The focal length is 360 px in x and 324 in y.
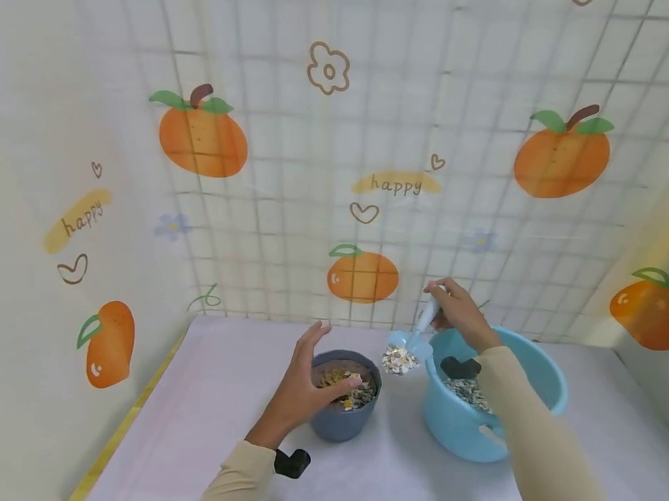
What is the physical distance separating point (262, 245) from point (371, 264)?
23.8 centimetres

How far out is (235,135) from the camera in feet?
2.016

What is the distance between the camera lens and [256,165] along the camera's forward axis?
64.7 centimetres

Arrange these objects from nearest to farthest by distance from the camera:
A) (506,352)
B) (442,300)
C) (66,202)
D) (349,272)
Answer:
(506,352)
(442,300)
(66,202)
(349,272)

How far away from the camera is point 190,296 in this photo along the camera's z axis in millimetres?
861

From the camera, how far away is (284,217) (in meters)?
0.714

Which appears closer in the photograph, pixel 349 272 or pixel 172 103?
pixel 172 103

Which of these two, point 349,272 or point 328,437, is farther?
point 349,272

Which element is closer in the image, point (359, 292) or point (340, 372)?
point (340, 372)

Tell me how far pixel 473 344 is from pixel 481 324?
3.4cm

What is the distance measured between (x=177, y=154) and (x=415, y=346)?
1.819 ft

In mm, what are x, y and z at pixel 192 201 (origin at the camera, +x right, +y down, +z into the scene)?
(-277, -107, 720)

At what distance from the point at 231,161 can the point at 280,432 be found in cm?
48.6

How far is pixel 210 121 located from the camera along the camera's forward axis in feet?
2.036

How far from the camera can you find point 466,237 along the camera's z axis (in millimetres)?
684

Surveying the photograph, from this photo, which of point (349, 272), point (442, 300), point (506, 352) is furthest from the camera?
point (349, 272)

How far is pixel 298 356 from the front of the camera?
53.0 cm

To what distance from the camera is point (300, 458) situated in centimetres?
48.5

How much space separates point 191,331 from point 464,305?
2.126ft

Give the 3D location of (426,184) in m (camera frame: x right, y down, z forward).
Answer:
(0.165, -0.132, 0.625)

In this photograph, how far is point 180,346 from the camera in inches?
32.45

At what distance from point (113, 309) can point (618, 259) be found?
3.116 feet

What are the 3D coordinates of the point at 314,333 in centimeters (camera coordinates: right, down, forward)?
(-2.9, 14.1, 54.5)
